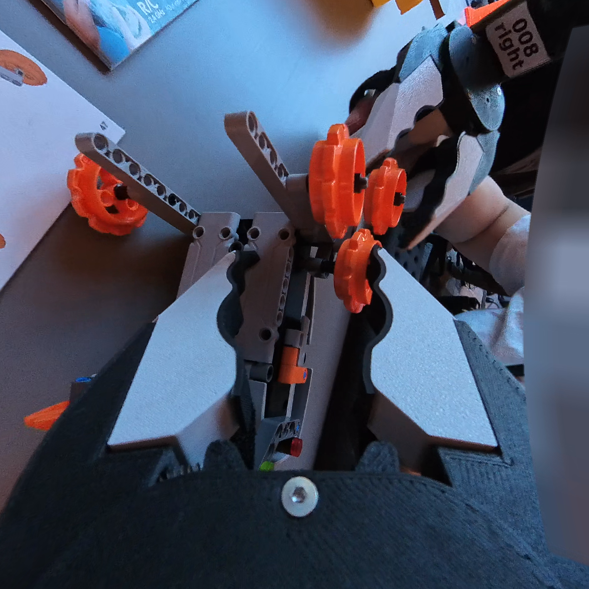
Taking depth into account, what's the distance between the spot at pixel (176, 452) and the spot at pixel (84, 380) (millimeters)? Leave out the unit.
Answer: 90
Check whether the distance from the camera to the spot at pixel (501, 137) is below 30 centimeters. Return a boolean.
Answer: false
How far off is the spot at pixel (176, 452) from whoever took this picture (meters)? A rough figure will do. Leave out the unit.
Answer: 0.07
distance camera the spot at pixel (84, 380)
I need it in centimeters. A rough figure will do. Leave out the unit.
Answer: 13
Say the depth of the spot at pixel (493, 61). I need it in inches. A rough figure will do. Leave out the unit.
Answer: 8
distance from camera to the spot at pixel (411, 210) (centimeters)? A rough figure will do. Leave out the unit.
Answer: 20
